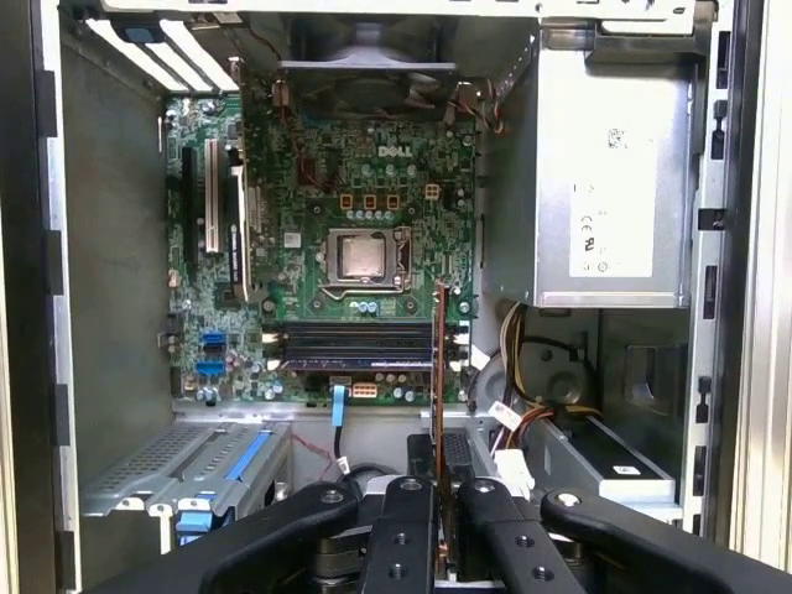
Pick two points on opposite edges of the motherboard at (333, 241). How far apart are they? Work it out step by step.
Actual span ≈ 24.3 cm
Endpoints: (169, 240), (473, 242)
Span in pixels = √((473 - 169)² + (242 - 240)²) = 304 px
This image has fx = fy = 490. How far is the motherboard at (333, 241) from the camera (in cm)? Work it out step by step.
Depth = focal length · actual span / span in pixels = 490 · 24.3 / 304 = 39.2 cm
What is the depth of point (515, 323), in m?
0.388
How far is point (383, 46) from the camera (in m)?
0.244
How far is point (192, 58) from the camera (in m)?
0.315
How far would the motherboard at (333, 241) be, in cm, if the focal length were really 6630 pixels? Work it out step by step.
Depth = focal length · actual span / span in pixels = 6630 · 24.3 / 304 = 530.0 cm
